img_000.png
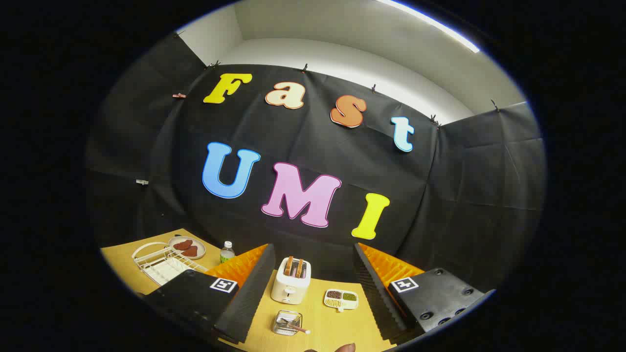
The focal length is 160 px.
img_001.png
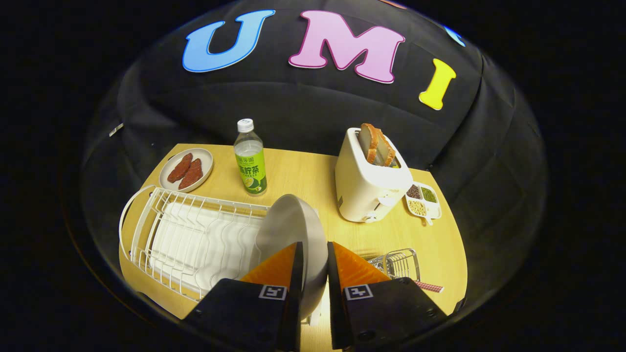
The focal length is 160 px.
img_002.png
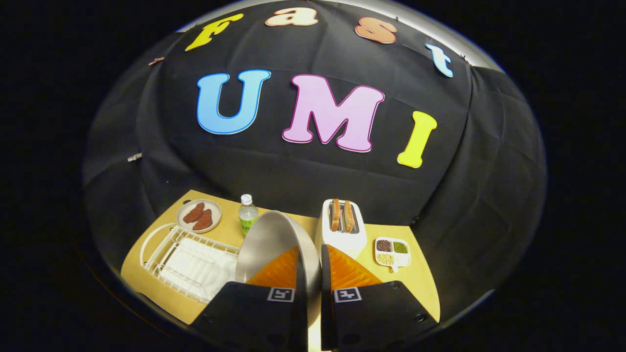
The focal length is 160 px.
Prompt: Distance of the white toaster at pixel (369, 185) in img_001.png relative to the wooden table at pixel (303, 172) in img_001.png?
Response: That's roughly 0.232 metres.

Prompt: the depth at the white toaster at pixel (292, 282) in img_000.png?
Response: It's 0.424 metres away.

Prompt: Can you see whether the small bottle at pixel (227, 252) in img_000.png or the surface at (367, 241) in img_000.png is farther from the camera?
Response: The surface at (367, 241) in img_000.png is farther.

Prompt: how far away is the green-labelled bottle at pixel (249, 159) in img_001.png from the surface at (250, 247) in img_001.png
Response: approx 0.198 metres

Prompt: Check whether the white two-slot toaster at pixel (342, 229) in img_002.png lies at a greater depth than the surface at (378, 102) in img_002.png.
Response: No.

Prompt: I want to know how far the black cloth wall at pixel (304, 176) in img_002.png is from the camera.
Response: Approximately 0.641 metres.

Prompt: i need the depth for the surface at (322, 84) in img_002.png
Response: It's 0.464 metres away.

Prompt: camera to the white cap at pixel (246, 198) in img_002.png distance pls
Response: I'd estimate 0.377 metres.

